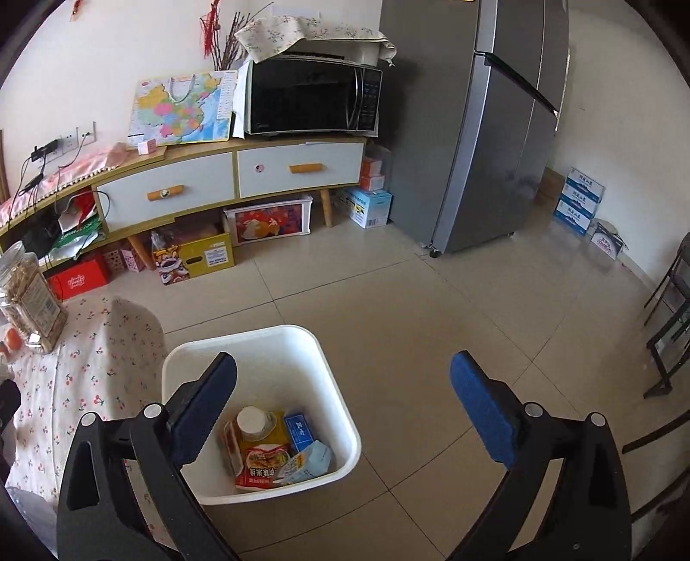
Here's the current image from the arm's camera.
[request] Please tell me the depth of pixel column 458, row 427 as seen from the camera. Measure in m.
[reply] I'd say 0.520 metres.
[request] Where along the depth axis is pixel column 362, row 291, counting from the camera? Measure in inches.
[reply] Close to 33.8 inches.
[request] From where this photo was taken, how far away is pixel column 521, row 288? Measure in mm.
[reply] Estimated at 968 millimetres.
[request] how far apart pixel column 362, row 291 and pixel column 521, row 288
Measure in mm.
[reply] 715 millimetres
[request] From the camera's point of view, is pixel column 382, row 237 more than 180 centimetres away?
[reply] No.
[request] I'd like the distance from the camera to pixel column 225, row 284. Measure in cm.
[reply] 81.0 centimetres.
